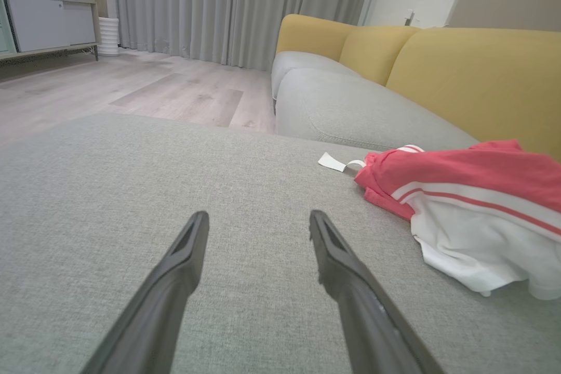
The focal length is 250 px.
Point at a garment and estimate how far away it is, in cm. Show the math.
Location: (476, 207)
Endpoints: (472, 145), (472, 290)
Size in the image = 290 - 145 = 145 px
Actual size: about 11.0 cm
Depth = focal length * actual size / size in the image = 250 * 11.0 / 145 = 19.0 cm
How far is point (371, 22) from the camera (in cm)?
262.1
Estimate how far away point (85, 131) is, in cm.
33.5
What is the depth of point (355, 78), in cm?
126.3
